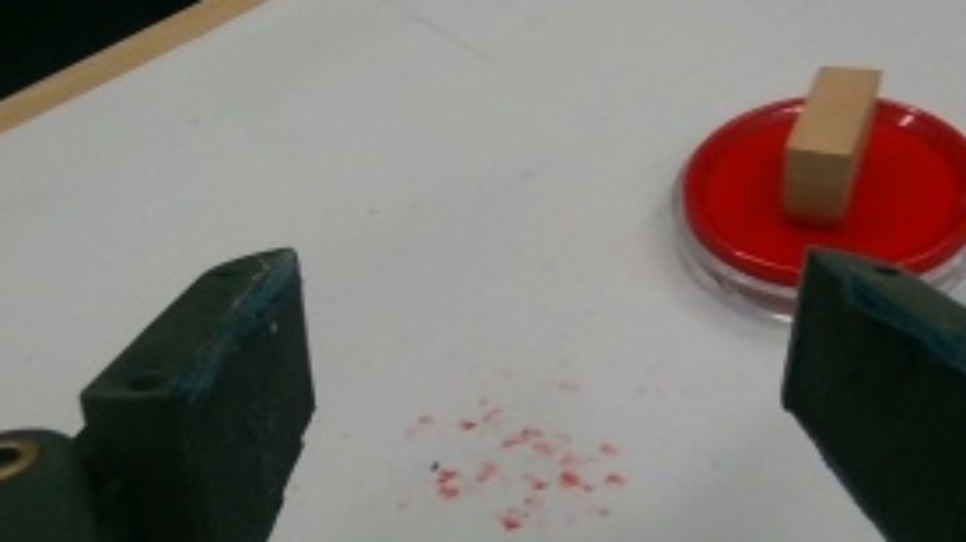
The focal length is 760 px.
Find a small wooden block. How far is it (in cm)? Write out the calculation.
Position in the image: (827, 138)
Endpoints: (805, 220), (848, 69)
Apparent size = √((848 − 805)² + (220 − 69)²) = 157 px
Real size ≈ 4.0 cm
Distance = focal length × real size / apparent size = 760 × 4.0 / 157 = 19.4 cm
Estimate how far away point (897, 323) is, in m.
0.09
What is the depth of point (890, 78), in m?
0.24
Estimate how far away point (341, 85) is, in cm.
31.9
